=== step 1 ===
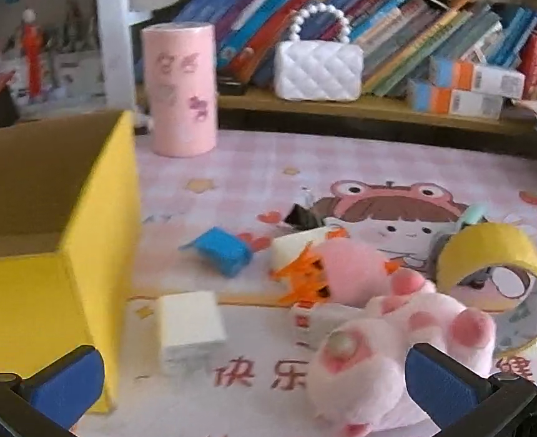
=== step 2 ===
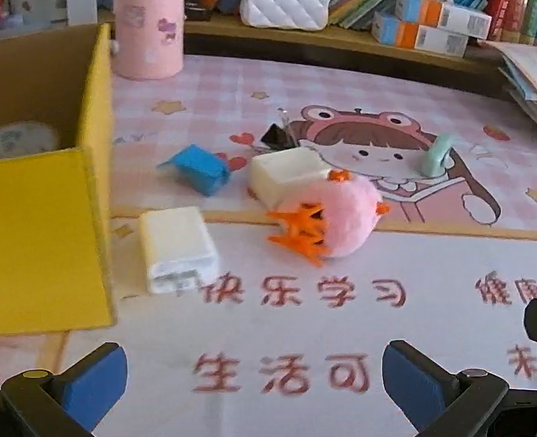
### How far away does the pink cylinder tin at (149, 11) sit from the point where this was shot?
Around 0.492 meters.

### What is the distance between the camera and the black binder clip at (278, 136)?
Around 0.390 meters.

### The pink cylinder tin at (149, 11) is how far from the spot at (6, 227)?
Around 0.385 meters.

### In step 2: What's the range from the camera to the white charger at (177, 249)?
Around 0.282 meters.

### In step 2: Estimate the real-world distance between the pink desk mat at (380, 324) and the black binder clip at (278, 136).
Around 0.183 meters.

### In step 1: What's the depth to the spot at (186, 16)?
Around 0.684 meters.

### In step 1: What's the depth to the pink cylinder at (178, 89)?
Around 0.538 meters.

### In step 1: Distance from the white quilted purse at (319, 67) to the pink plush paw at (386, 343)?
Around 0.496 meters.

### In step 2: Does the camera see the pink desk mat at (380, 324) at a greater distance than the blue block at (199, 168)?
No.

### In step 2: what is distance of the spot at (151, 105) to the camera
Around 0.491 meters.

